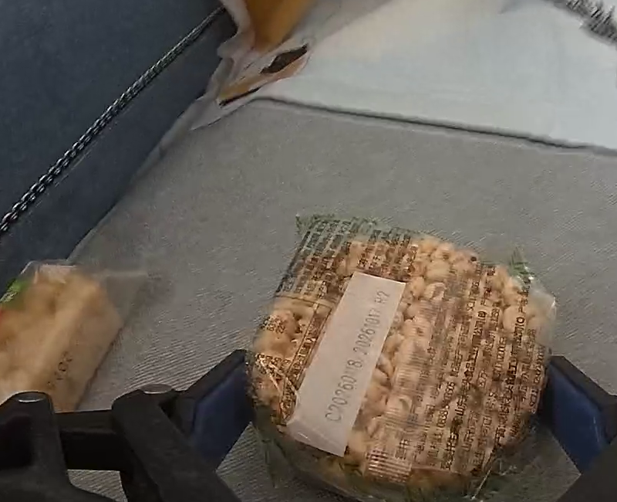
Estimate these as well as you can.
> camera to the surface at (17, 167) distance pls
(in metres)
Approx. 0.213 m.
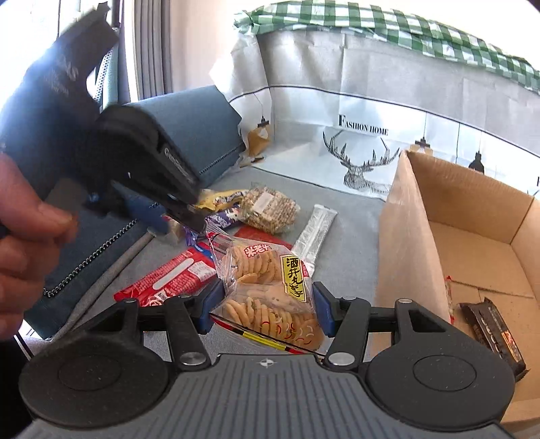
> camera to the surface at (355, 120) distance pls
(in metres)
Approx. 0.547 m.
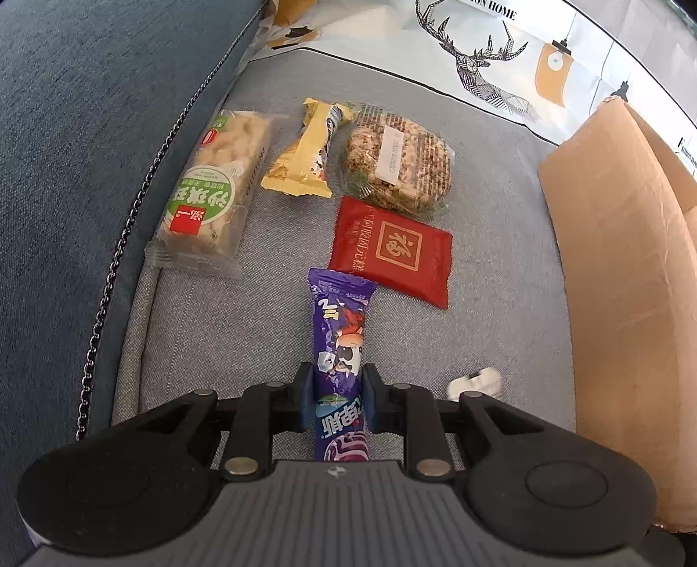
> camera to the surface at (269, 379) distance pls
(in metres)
Approx. 0.164 m.
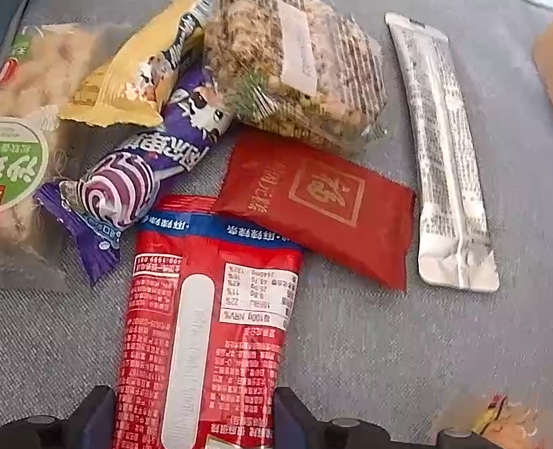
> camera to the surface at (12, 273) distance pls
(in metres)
Approx. 0.165 m.
